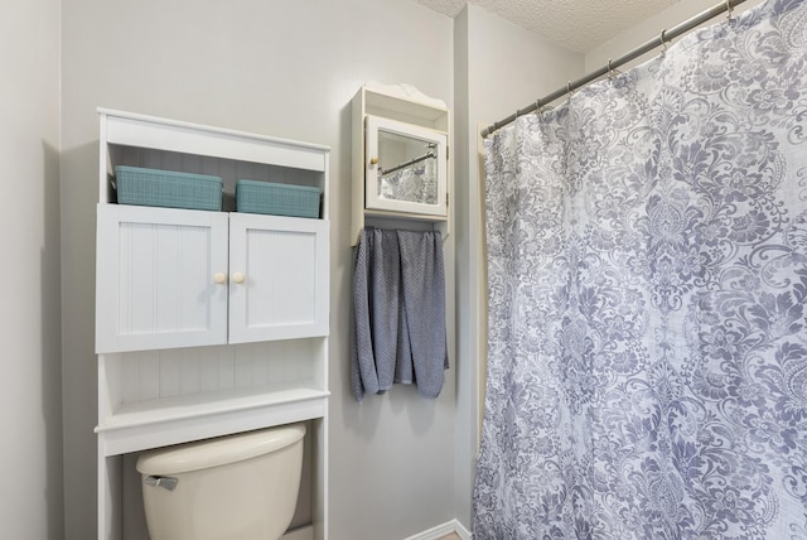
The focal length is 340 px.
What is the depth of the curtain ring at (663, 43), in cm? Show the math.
Endpoints: (663, 29), (663, 54)
Actual size ≈ 6.9 cm
Size in pixels = 54 - 29 = 25 px
Depth = focal length * actual size / size in pixels = 340 * 6.9 / 25 = 93.8 cm
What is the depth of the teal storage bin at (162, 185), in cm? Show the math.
Endpoints: (115, 184), (223, 192)
Actual size ≈ 30.6 cm
Size in pixels = sqrt((223 - 115)^2 + (192 - 184)^2) = 108 px
Depth = focal length * actual size / size in pixels = 340 * 30.6 / 108 = 96.3 cm
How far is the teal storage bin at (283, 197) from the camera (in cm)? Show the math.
Endpoints: (235, 195), (321, 202)
Actual size ≈ 28.0 cm
Size in pixels = sqrt((321 - 235)^2 + (202 - 195)^2) = 86 px
Depth = focal length * actual size / size in pixels = 340 * 28.0 / 86 = 110.7 cm
